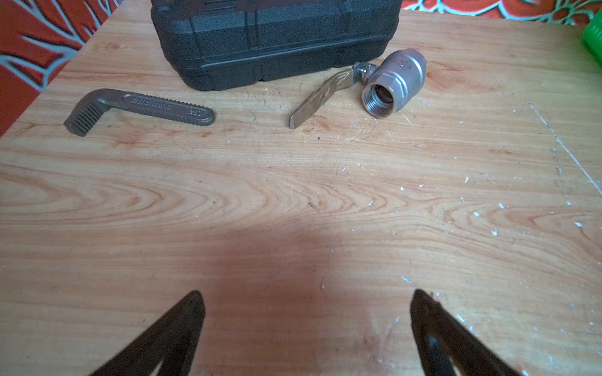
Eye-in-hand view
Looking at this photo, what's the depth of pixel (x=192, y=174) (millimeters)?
Approximately 182 mm.

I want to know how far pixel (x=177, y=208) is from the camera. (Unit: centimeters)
Approximately 16.8 cm.

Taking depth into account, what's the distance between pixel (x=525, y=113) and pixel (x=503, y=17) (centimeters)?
Approximately 24.0 cm.

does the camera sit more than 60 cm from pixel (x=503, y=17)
No.

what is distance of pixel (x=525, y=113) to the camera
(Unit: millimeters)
Approximately 239 mm.

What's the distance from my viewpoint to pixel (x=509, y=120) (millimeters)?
Approximately 234 mm.

